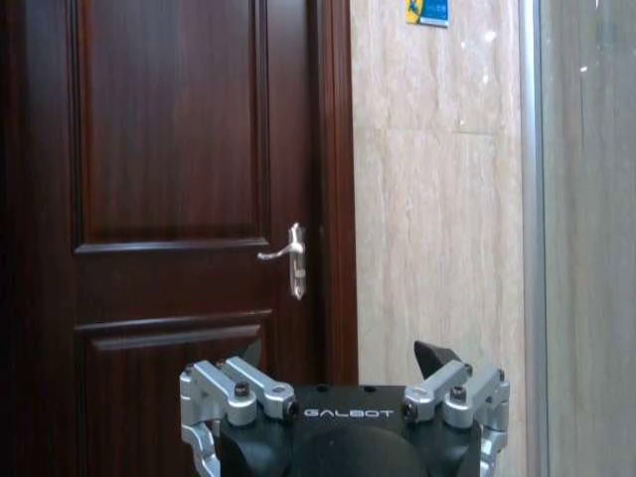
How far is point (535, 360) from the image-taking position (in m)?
0.86

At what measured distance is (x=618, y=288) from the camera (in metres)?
0.81

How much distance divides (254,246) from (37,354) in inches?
19.85

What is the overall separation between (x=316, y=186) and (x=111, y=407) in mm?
622

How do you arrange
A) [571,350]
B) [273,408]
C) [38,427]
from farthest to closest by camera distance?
[571,350] > [38,427] > [273,408]

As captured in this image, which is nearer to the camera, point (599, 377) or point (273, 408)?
point (273, 408)

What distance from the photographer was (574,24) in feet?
2.70

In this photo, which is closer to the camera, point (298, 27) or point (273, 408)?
point (273, 408)

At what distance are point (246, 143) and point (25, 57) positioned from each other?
1.601ft

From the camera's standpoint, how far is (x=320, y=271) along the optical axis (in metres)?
0.81

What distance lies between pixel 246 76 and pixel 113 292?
50.7 centimetres

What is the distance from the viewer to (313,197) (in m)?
0.84

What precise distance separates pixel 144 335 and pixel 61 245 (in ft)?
0.77

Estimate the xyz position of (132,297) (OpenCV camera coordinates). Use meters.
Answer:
(-0.450, 0.095, 0.755)

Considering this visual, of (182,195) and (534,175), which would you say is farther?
(534,175)

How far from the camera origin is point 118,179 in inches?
29.53

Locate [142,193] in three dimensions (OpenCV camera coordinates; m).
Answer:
(-0.431, -0.090, 0.763)

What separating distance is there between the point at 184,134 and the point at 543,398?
1055 mm

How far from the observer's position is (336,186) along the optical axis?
0.76 meters

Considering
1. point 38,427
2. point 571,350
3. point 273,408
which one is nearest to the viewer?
point 273,408

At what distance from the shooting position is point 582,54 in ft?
2.71

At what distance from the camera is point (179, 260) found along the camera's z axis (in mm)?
780

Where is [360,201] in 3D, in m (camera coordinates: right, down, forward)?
(0.089, -0.078, 0.790)
